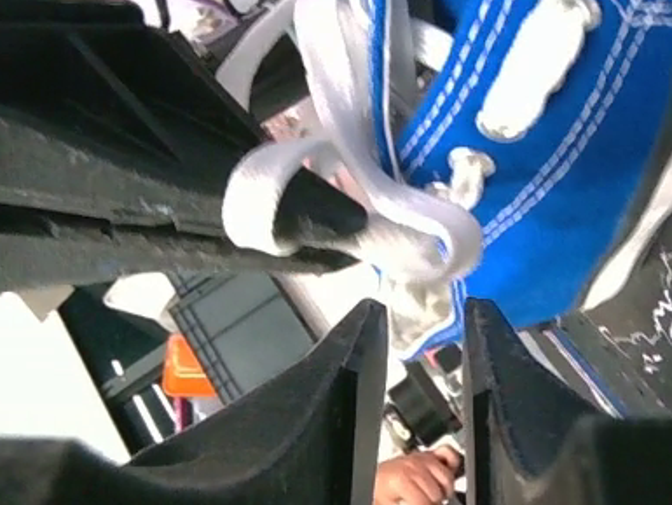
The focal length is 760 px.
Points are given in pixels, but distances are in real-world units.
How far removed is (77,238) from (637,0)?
112 mm

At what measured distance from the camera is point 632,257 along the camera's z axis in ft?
0.665

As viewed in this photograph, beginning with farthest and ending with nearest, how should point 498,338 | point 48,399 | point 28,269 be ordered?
point 48,399, point 28,269, point 498,338

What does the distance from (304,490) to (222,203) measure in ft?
0.292

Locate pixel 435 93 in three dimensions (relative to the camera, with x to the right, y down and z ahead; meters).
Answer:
(0.019, -0.029, 0.138)

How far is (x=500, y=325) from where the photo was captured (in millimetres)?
121

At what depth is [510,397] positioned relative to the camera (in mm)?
89

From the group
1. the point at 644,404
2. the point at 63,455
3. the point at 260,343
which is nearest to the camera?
the point at 63,455

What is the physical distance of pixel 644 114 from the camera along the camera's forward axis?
124 millimetres

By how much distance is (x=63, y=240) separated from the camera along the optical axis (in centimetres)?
15.5

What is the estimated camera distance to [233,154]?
0.172 m

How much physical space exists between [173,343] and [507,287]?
2.596 metres

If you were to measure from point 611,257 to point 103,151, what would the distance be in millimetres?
125

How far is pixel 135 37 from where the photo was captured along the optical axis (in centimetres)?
19.0

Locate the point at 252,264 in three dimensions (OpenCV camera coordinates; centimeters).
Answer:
(-1.6, 0.2, 16.1)

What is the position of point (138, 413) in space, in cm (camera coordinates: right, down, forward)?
(-68.9, 57.3, 288.6)

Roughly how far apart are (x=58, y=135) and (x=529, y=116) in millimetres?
86

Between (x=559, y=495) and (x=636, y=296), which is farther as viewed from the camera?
(x=636, y=296)

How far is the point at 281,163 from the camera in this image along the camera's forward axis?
152 millimetres

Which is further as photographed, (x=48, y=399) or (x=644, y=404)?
(x=48, y=399)

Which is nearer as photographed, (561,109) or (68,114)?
(561,109)

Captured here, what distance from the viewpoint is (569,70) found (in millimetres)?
118

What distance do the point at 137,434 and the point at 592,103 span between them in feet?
9.578
